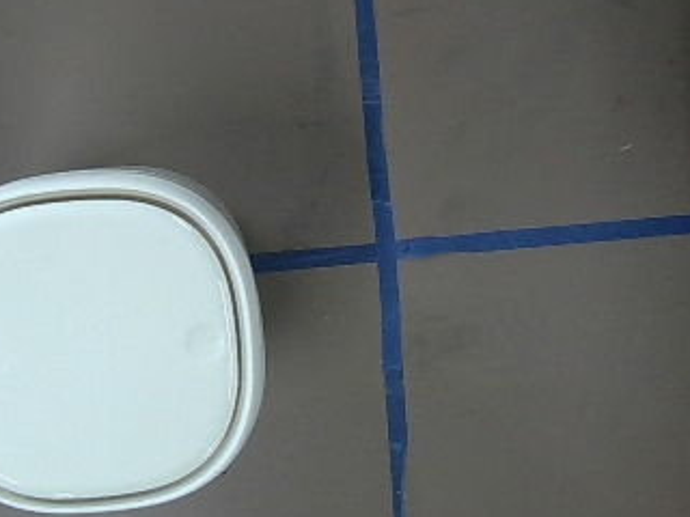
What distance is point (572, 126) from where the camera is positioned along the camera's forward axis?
516mm

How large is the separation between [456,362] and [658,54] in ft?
0.613

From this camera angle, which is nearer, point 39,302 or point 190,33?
point 39,302

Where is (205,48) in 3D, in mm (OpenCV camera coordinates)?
(-69, -105, 492)

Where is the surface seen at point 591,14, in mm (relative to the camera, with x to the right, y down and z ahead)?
(123, -123, 509)

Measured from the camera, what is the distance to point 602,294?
0.531 m

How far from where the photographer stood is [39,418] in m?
0.387

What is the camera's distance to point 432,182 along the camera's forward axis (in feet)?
1.685

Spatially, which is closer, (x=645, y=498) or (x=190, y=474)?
(x=190, y=474)

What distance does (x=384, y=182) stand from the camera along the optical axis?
511mm

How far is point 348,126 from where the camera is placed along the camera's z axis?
505 millimetres

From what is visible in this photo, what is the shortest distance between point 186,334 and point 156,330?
0.012 metres

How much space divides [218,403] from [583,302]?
22.3 cm

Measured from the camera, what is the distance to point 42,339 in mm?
380

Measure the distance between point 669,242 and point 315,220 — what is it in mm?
182

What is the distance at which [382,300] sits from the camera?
0.520m

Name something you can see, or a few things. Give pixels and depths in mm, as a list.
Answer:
- can (87, 341): 382 mm

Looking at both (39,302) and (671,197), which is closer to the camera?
(39,302)
